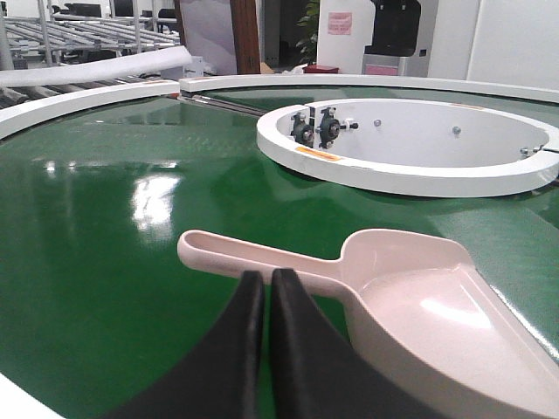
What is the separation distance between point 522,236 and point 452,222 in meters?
0.08

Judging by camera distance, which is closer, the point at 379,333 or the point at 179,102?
the point at 379,333

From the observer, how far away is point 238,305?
0.313 feet

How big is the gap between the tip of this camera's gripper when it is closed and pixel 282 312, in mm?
27

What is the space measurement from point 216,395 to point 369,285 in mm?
365

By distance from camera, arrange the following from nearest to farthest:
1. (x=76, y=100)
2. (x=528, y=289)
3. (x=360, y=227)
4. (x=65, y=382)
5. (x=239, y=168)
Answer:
1. (x=65, y=382)
2. (x=528, y=289)
3. (x=360, y=227)
4. (x=239, y=168)
5. (x=76, y=100)

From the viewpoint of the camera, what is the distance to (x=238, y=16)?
184.2 centimetres

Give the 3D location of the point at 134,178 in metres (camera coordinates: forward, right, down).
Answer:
(0.669, -0.203, -0.018)

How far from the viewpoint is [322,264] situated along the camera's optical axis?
0.33 m

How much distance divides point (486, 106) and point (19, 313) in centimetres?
133.3

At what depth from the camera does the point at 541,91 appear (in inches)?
54.88

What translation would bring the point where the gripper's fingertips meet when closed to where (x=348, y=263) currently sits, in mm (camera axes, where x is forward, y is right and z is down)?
(236, 67, 30)

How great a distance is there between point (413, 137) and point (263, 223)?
727mm

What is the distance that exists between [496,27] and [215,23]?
2.20m

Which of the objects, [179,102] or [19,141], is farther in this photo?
[179,102]

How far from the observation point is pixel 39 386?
301 millimetres

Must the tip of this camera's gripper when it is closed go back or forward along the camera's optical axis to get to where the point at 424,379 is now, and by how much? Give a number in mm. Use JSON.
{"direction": "forward", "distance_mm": 133}

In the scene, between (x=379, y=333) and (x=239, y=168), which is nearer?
(x=379, y=333)

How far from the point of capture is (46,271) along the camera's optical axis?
1.413 ft

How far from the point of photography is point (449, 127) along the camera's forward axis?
1.09 m

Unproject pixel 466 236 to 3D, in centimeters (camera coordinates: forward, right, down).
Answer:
(51.5, 23.9, 5.6)

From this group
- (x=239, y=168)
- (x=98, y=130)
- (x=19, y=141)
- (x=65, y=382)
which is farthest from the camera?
(x=98, y=130)

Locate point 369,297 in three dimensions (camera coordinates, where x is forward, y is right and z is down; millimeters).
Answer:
(393, 94, 97)

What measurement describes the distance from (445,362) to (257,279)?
281 millimetres

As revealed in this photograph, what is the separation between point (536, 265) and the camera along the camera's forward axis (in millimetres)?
459

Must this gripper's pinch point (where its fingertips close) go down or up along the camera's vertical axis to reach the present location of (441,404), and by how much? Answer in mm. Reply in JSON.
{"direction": "down", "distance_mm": 95}

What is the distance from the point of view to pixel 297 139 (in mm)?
986
